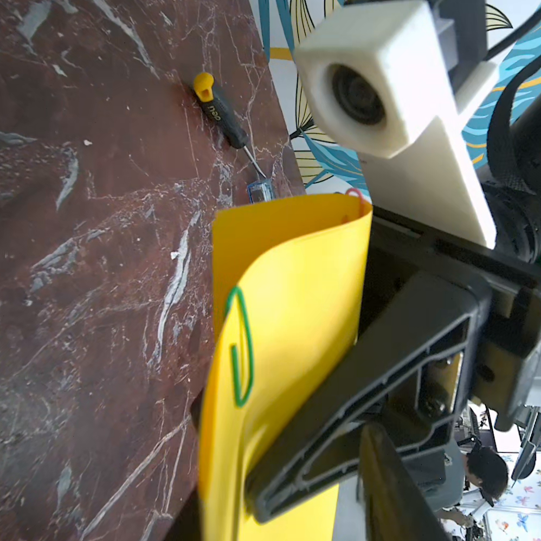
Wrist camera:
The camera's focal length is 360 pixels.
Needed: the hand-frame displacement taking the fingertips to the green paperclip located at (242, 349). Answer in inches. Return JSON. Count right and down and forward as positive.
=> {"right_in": -0.5, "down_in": -1.2, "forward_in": -0.1}
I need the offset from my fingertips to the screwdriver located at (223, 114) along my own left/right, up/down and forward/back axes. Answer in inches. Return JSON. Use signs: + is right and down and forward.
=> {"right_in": -3.1, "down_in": -0.9, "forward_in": 12.2}
